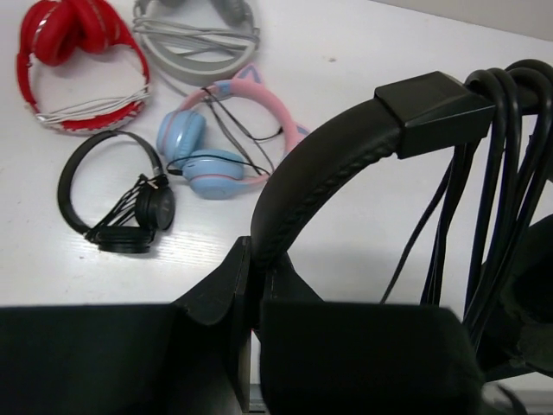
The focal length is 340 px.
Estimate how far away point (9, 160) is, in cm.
48.4
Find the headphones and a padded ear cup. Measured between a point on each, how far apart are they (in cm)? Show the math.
Headphones: pixel (149, 202), depth ≈ 44.9 cm
Padded ear cup: pixel (177, 142), depth ≈ 45.9 cm
Offset in the image plane ≈ 8.9 cm
Depth offset = 45.9 - 44.9 = 1.0 cm
Total distance = √(offset in the image plane² + depth offset²) = √(8.9² + 1.0²) = 9.0 cm
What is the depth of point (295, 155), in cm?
9.9
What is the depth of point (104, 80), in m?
0.53
